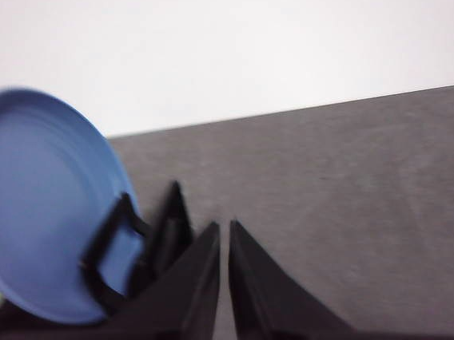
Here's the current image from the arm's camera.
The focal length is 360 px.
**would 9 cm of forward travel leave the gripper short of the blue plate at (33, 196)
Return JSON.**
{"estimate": true}

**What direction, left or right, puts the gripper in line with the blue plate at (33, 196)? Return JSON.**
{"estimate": "left"}

